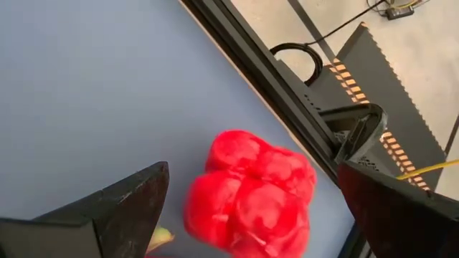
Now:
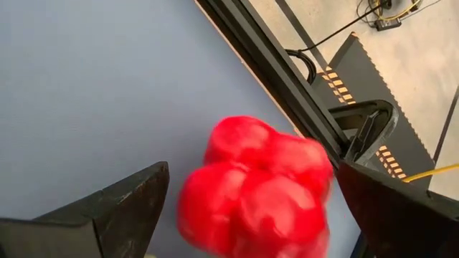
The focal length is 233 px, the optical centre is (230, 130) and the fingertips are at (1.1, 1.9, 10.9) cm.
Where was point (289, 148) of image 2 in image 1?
[276, 160]
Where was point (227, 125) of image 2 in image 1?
[225, 139]
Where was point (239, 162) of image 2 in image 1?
[235, 171]
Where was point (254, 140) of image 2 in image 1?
[248, 152]
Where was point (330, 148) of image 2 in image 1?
[321, 151]
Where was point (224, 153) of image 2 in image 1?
[222, 163]
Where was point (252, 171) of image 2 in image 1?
[246, 179]
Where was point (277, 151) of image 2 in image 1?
[267, 162]
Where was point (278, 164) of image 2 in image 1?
[267, 173]
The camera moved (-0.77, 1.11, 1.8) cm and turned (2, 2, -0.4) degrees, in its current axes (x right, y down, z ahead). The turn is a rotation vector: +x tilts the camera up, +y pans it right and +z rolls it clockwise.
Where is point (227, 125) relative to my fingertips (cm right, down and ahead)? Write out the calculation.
In image 1: (225, 139)
Lens distortion: small
With the camera's turn undone = (225, 139) rotated by (-2, -2, 0.4) degrees = (217, 147)
Shift in y = 147 − 125 = 22 px
Pixels from centre = 147 − 130 = 17 px
Depth = (focal length × move down − pixels from centre × move ahead) ÷ shift = (233 × 1.11 − 17 × 1.8) ÷ 22 = (258.63 − 30.6) ÷ 22 = 228.03 ÷ 22 = 10.4 cm
Right of the camera = (x − centre x) × depth ÷ focal length = (227 − 230) × 10.4 ÷ 233 = -0.1 cm
Down from the camera = (y − centre y) × depth ÷ focal length = (125 − 130) × 10.4 ÷ 233 = -0.2 cm
Offset = (right, down, depth) − fingertips = (-0.1, -0.2, 10.4) − (1.1, 1.9, 10.9) = (-1.2, -2.1, -0.5) cm
Would closing now pinch that exact spot? no
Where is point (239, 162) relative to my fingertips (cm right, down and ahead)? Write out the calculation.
In image 1: (235, 171)
Lens distortion: small
With the camera's turn undone = (235, 171) rotated by (-2, -2, 0.4) degrees = (227, 179)
Shift in y = 179 − 162 = 17 px
Pixels from centre = 179 − 130 = 49 px
Depth = (focal length × move down − pixels from centre × move ahead) ÷ shift = (233 × 1.11 − 49 × 1.8) ÷ 17 = (258.63 − 88.2) ÷ 17 = 170.43 ÷ 17 = 10.0 cm
Right of the camera = (x − centre x) × depth ÷ focal length = (239 − 230) × 10.0 ÷ 233 = 0.4 cm
Down from the camera = (y − centre y) × depth ÷ focal length = (162 − 130) × 10.0 ÷ 233 = 1.4 cm
Offset = (right, down, depth) − fingertips = (0.4, 1.4, 10.0) − (1.1, 1.9, 10.9) = (-0.7, -0.5, -0.9) cm
Would closing now pinch that exact spot? yes
